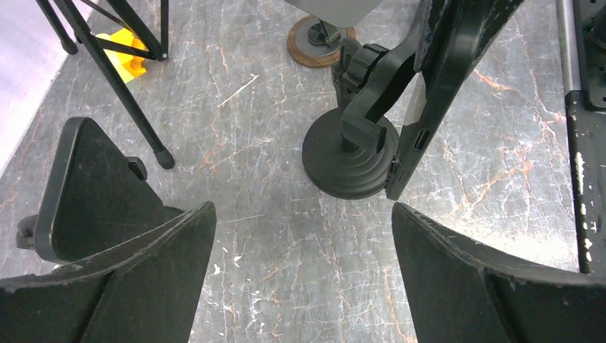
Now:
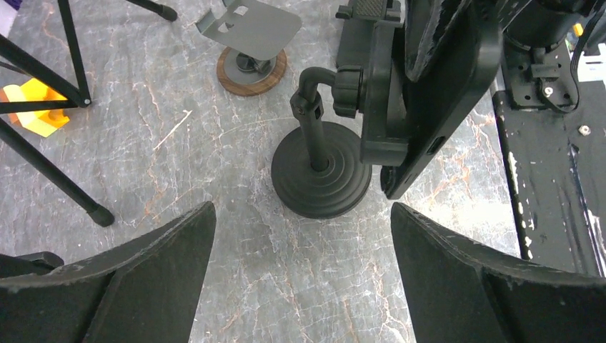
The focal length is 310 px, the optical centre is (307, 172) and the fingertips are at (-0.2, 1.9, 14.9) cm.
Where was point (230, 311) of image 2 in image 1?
[272, 263]
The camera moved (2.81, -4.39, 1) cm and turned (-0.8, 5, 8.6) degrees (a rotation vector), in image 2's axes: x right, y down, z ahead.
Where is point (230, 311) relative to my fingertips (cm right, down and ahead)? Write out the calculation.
Match in image 1: (272, 263)
Lens distortion: small
Without the rotation = (272, 263) rotated by (0.8, -5, -8.6) degrees = (258, 266)
Parallax in y = 266 − 311 = -45 px
Pixels from centre = 266 − 172 = 94 px
Depth = (focal length × move down − pixels from centre × move ahead) ÷ parallax = (310 × (-4.39) − 94 × 1) ÷ (-45) = (-1360.9 − 94) ÷ (-45) = -1454.9 ÷ (-45) = 32.3 cm
Right of the camera = (x − centre x) × depth ÷ focal length = (230 − 307) × 32.3 ÷ 310 = -8.0 cm
Down from the camera = (y − centre y) × depth ÷ focal length = (311 − 172) × 32.3 ÷ 310 = 14.5 cm
Offset = (right, down, depth) − fingertips = (-8.0, 14.5, 32.3) − (-0.2, 1.9, 14.9) = (-7.8, 12.6, 17.4) cm
Between the fingers? no
